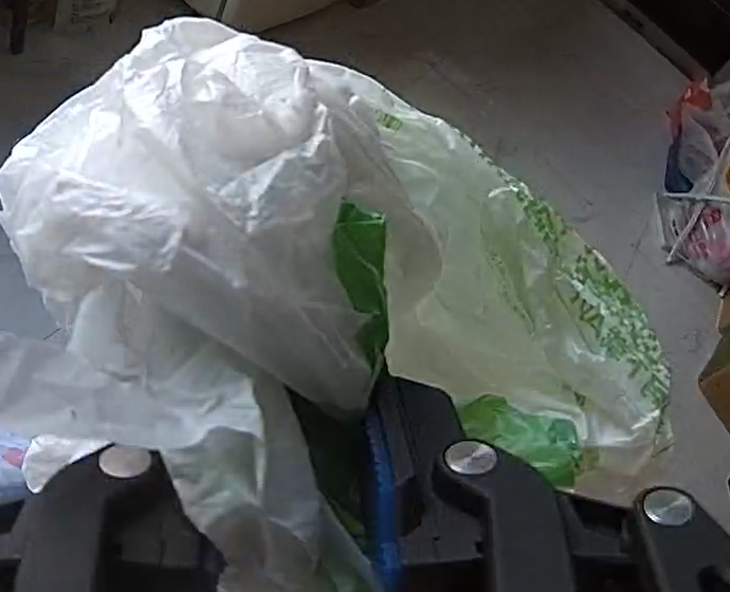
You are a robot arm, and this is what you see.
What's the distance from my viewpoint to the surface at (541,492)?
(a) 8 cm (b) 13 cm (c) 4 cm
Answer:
(a)
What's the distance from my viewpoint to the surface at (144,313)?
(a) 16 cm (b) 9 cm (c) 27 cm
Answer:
(b)
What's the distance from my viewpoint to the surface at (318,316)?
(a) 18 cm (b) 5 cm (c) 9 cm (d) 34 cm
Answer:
(c)
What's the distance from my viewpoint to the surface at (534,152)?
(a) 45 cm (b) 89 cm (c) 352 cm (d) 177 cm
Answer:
(d)
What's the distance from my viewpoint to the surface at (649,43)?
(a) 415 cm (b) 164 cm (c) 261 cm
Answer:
(c)
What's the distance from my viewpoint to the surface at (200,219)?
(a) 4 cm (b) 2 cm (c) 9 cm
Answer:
(c)
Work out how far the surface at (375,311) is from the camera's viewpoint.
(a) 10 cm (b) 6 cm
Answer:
(a)
